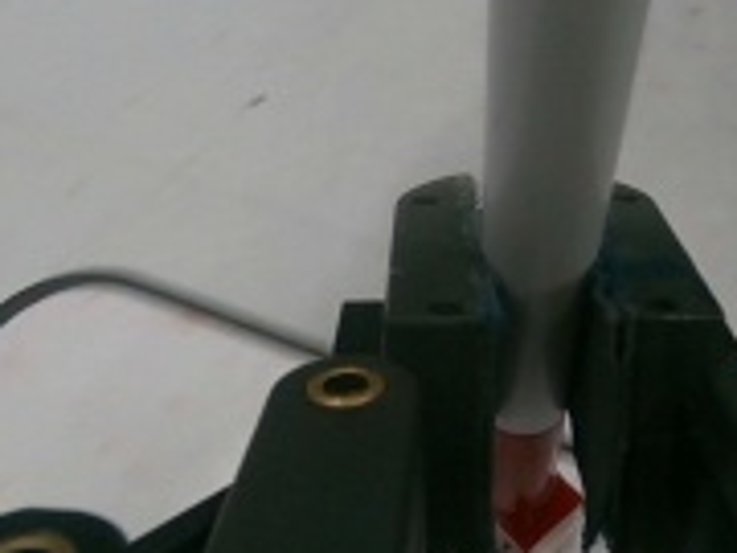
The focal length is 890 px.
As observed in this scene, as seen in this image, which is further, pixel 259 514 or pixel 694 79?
pixel 694 79

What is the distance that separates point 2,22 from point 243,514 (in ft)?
0.654

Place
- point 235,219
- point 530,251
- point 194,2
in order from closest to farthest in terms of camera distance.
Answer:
point 530,251
point 235,219
point 194,2

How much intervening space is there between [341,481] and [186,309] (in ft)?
0.354

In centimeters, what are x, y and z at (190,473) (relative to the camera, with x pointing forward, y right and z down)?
(14.5, -2.8, 3.1)

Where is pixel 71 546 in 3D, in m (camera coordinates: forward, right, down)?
(0.063, -0.020, 0.019)

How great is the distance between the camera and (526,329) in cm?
9.3

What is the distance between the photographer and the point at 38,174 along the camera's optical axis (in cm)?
19.4

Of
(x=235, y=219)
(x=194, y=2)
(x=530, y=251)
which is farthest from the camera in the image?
(x=194, y=2)

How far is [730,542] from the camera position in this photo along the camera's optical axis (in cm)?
7.2

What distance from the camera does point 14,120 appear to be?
0.204 meters

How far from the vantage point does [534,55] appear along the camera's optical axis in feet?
0.228

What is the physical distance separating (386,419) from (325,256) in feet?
0.347

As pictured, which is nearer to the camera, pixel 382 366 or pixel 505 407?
pixel 382 366

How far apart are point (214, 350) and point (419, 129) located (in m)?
0.069

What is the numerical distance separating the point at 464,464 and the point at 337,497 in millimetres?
23

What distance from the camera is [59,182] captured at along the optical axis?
0.192m

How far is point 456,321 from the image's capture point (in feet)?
0.260

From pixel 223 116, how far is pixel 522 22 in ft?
0.462

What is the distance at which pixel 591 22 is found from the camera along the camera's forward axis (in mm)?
66

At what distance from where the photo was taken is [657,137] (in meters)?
0.190

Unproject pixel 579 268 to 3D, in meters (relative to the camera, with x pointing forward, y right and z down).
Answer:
(0.088, 0.021, -0.001)

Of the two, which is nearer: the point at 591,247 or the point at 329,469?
the point at 329,469
